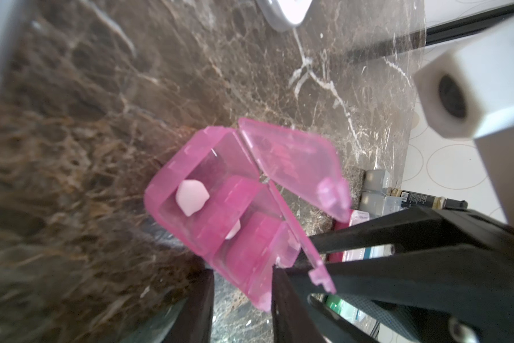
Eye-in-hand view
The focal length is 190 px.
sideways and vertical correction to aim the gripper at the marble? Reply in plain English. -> Before approaching the marble, the arm must first move 1.5 inches to the left and 3.4 inches up.
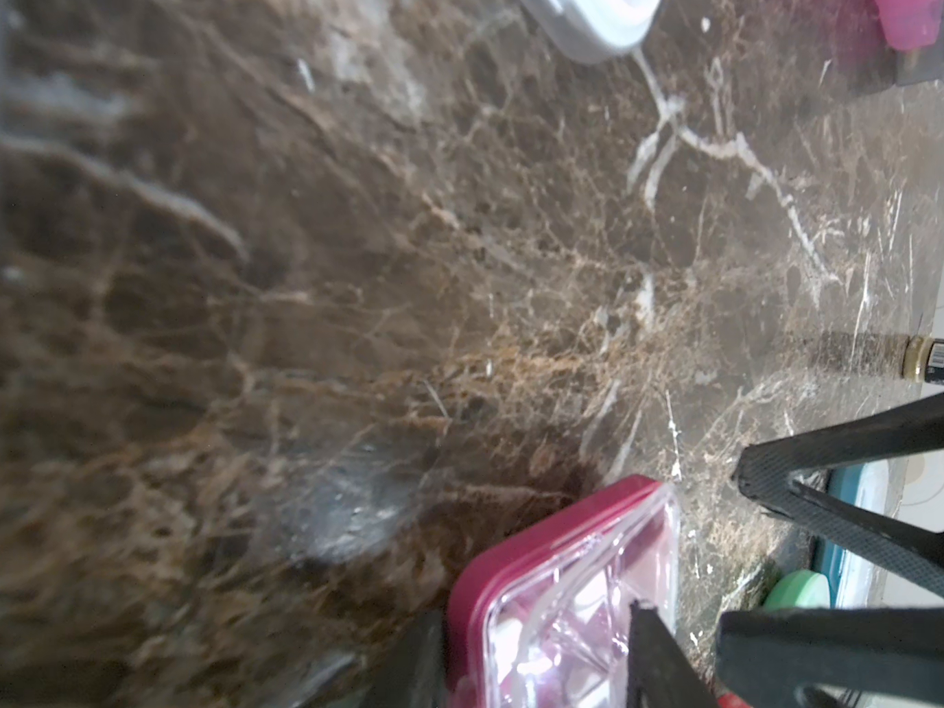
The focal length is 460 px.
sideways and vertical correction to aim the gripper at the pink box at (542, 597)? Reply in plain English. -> Before approaching the pink box at (542, 597), the arm must first move 0.1 inches to the right and 0.3 inches up.
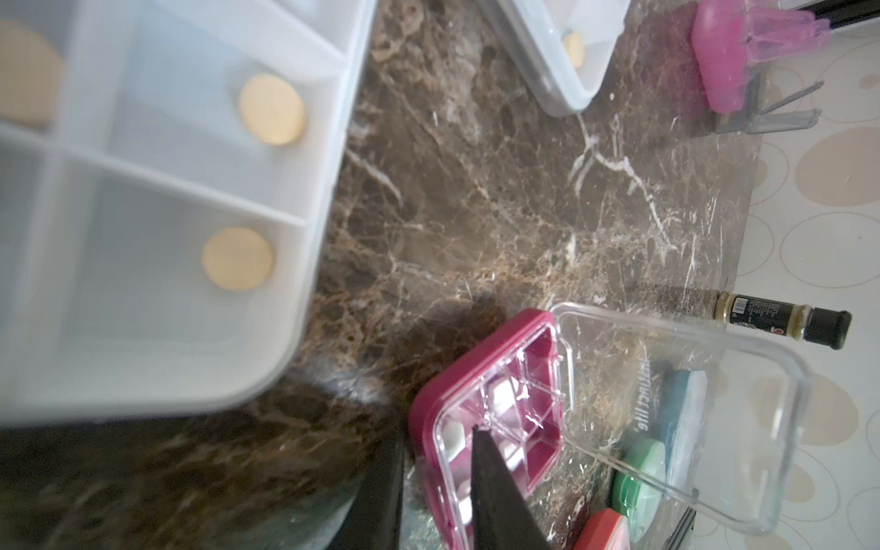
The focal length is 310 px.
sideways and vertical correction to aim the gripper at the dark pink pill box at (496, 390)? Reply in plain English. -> Before approaching the dark pink pill box, the arm must first move 0.9 inches to the right and 0.0 inches up.
